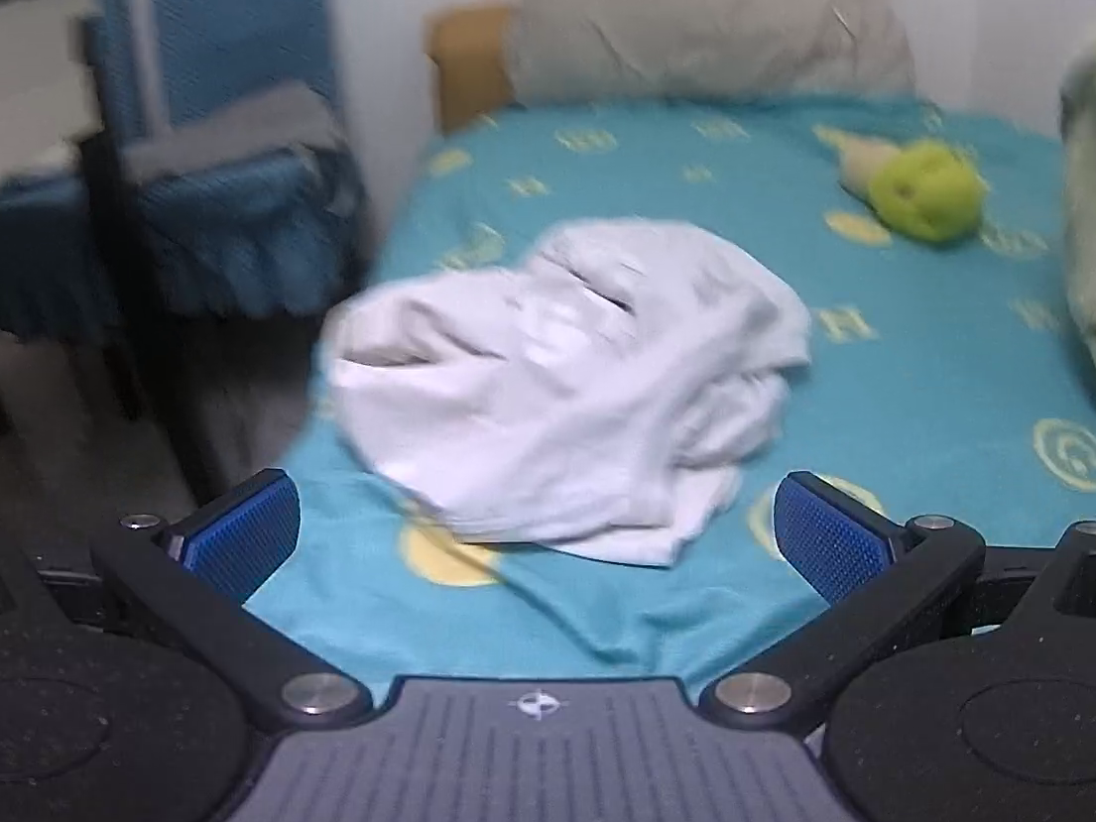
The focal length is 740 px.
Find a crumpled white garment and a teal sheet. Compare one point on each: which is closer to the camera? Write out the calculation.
Crumpled white garment: pixel (572, 374), depth ≈ 42.1 cm
Teal sheet: pixel (910, 364), depth ≈ 48.6 cm
Comparison: 42.1 < 48.6
Answer: crumpled white garment
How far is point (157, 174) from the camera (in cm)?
97.0
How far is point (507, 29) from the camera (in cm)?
118.8
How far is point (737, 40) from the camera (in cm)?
108.1
